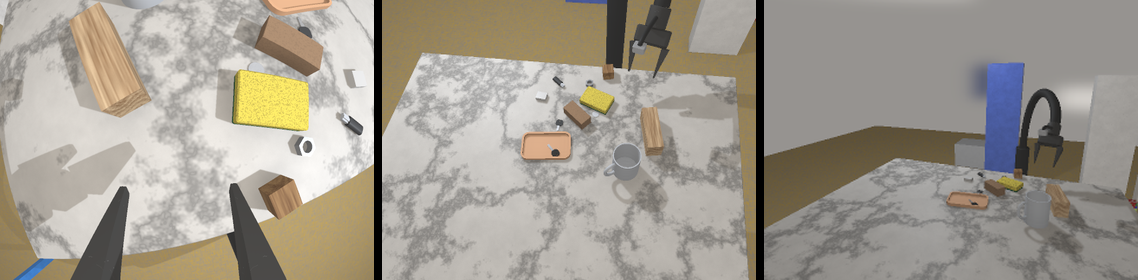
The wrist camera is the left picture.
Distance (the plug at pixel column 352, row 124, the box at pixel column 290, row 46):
6 inches
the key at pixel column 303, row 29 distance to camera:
9 inches
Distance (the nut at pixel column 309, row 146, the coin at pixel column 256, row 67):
5 inches
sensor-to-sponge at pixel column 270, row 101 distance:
9 inches
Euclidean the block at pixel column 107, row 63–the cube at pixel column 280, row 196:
10 inches
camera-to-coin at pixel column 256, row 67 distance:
9 inches
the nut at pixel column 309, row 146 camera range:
9 inches
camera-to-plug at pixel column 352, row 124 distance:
9 inches
